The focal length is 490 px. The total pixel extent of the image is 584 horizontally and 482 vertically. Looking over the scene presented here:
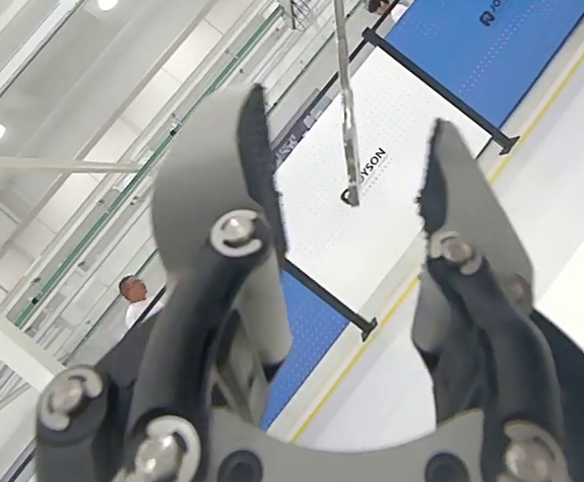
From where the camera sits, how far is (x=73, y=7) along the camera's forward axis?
11.490 feet

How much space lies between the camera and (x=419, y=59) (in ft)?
9.375

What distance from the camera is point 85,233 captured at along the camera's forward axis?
557.2 centimetres

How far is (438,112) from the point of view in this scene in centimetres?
288.4

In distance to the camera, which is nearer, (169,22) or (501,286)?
(501,286)

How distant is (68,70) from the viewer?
4.333 metres

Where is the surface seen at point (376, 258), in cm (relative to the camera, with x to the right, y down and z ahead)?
(52.1, 10.7, 306.5)

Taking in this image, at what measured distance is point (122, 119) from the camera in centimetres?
528.0

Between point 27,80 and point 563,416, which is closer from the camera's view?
point 563,416

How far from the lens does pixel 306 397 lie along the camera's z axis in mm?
3252

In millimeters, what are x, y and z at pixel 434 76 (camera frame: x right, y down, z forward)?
(888, -1014, 2867)

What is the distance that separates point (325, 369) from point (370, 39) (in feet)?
6.842

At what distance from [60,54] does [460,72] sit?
334.4 centimetres

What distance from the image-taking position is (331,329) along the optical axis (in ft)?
10.343

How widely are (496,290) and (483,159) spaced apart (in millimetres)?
3170

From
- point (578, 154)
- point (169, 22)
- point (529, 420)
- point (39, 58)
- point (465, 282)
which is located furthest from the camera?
point (169, 22)
